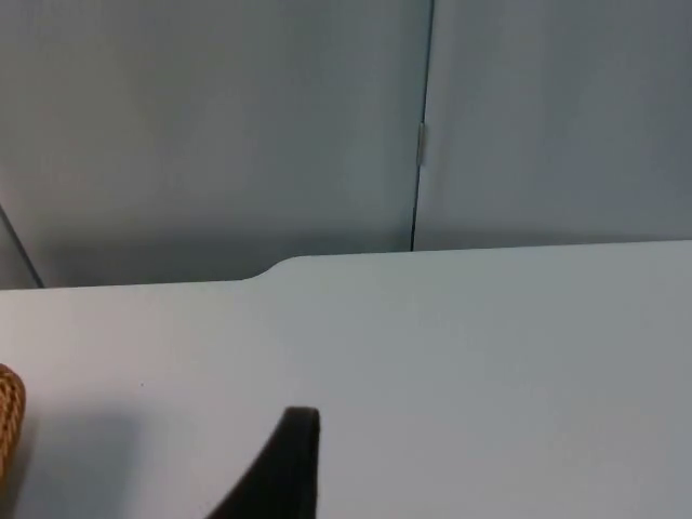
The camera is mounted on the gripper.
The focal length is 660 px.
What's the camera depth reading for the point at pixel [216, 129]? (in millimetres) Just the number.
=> 584
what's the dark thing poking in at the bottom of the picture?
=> it's a black finger of the gripper.
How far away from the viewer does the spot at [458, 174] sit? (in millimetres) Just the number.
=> 620
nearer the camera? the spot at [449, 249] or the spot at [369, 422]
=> spot at [369, 422]
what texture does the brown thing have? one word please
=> woven
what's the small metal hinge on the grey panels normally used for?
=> letting a panel swing open
